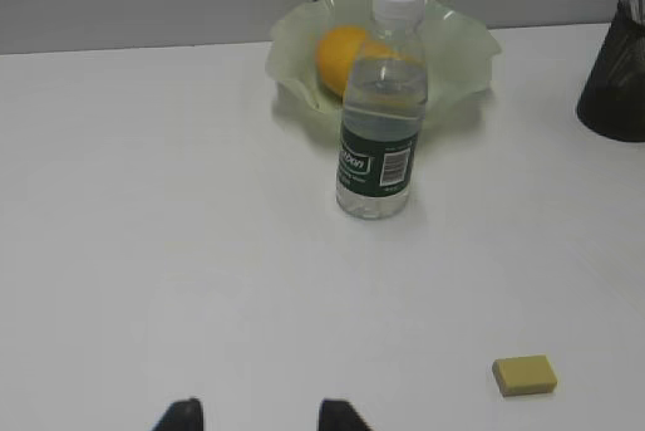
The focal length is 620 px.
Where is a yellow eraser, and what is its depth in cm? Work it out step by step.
Location: (525, 376)
Opposite edges: (522, 357), (526, 394)
Span in the image = √((526 − 522)² + (394 − 357)²) = 37 px
Actual span ≈ 2.3 cm
Distance from the camera = focal length × actual span ÷ span in the image = 620 × 2.3 ÷ 37 = 38.5 cm
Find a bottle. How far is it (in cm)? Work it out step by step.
Location: (388, 87)
Opposite edges: (343, 101), (423, 114)
Span in the image = √((423 − 343)² + (114 − 101)²) = 81 px
Actual span ≈ 5.7 cm
Distance from the camera = focal length × actual span ÷ span in the image = 620 × 5.7 ÷ 81 = 43.6 cm
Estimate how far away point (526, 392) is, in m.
0.39
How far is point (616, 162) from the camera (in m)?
0.53
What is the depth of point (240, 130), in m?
0.58
